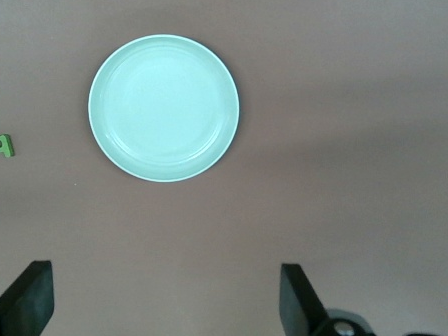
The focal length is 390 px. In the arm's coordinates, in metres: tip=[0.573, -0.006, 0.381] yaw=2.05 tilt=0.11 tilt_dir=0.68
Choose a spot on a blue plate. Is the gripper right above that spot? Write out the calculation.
Blue plate: pixel (163, 99)
Spot straight below the gripper: (178, 113)
Offset right in the image ≈ -0.019 m
Offset up in the image ≈ 0.019 m
Image right, in the arm's axes = (cos(yaw), sin(yaw)) = (cos(2.05), sin(2.05)) = (-0.461, 0.887)
Image up, in the arm's axes = (-sin(yaw), cos(yaw)) = (-0.887, -0.461)
Move = offset right * image right + offset up * image up = -0.019 * (-0.461, 0.887) + 0.019 * (-0.887, -0.461) = (-0.008, -0.026) m
New position = tip + move = (0.573, -0.006) + (-0.008, -0.026) = (0.565, -0.032) m
Length of the move = sqrt((-0.008)^2 + (-0.026)^2) = 0.027 m
Lined up (within 0.02 m)? 0.027 >= 0.02, so no
